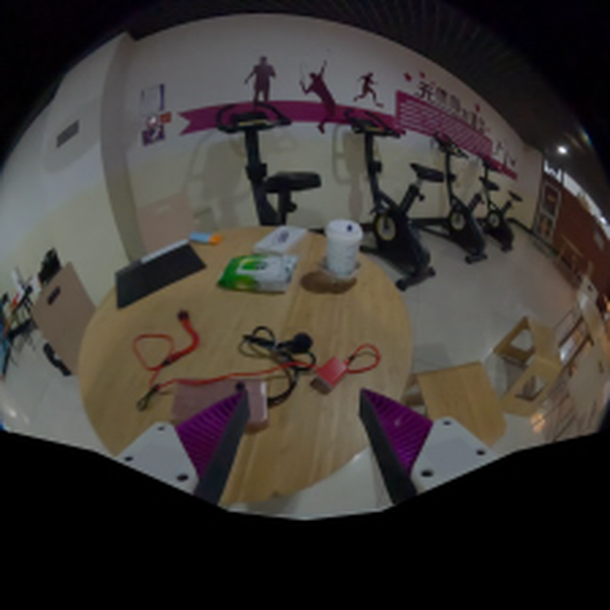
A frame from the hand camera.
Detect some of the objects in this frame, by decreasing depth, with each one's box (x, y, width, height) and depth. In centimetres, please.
1. black exercise bike: [479, 155, 44, 96]; 286.8 cm
2. black exercise bike: [414, 133, 73, 131]; 239.0 cm
3. black exercise bike: [346, 109, 98, 182]; 200.7 cm
4. black exercise bike: [215, 103, 106, 123]; 130.2 cm
5. white box: [253, 226, 55, 27]; 75.3 cm
6. wooden chair: [403, 362, 104, 85]; 69.3 cm
7. black notebook: [114, 242, 90, 66]; 63.4 cm
8. green wet wipes pack: [218, 253, 79, 38]; 59.8 cm
9. white paper cup: [327, 221, 35, 57]; 52.8 cm
10. black cable: [240, 327, 76, 81]; 43.6 cm
11. red charger: [310, 357, 39, 35]; 39.0 cm
12. pink power bank: [172, 379, 95, 51]; 33.5 cm

